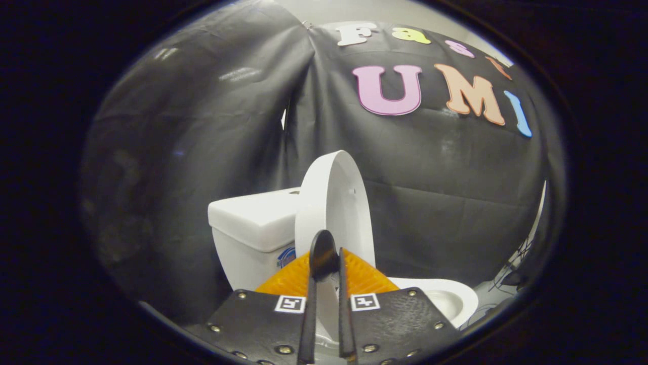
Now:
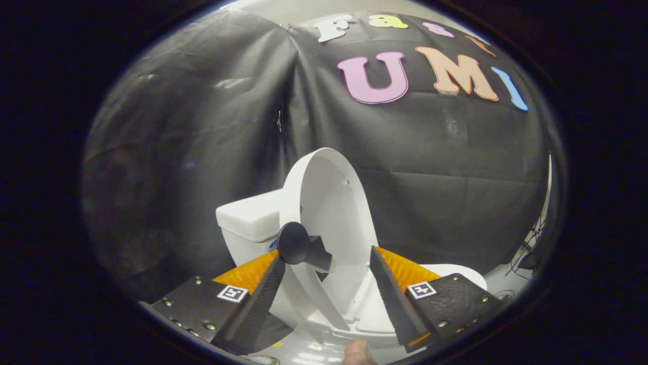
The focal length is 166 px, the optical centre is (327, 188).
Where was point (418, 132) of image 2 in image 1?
[423, 148]
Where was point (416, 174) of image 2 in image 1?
[416, 190]
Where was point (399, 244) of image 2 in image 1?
[389, 258]
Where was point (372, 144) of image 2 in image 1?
[376, 155]
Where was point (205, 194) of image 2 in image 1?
[194, 185]
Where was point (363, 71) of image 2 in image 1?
[378, 81]
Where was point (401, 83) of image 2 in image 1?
[414, 97]
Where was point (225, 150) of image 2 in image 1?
[224, 139]
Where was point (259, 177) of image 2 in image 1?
[256, 174]
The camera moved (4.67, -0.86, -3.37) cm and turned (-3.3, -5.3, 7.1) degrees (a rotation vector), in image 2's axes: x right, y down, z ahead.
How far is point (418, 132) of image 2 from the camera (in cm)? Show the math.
In image 1: (423, 148)
Lens distortion: too large to triangulate
Depth ≈ 53.8 cm
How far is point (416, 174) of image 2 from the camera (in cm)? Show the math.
In image 1: (416, 190)
Lens distortion: too large to triangulate
Depth ≈ 56.9 cm
